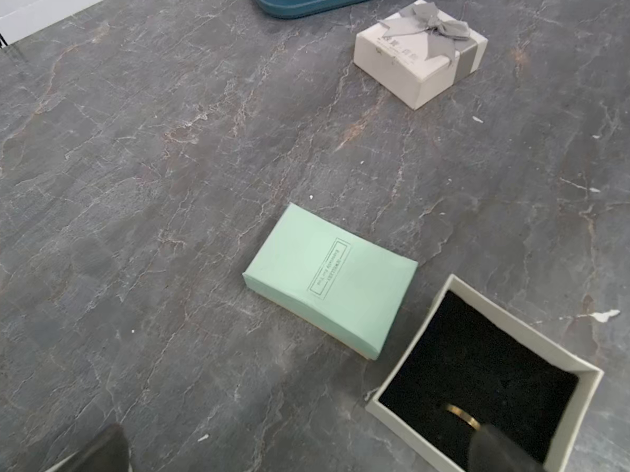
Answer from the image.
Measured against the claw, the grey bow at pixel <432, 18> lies right.
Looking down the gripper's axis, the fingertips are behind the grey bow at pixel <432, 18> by 27 cm.
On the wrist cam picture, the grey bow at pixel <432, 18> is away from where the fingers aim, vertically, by 11 cm up.
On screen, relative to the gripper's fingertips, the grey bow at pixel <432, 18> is higher.
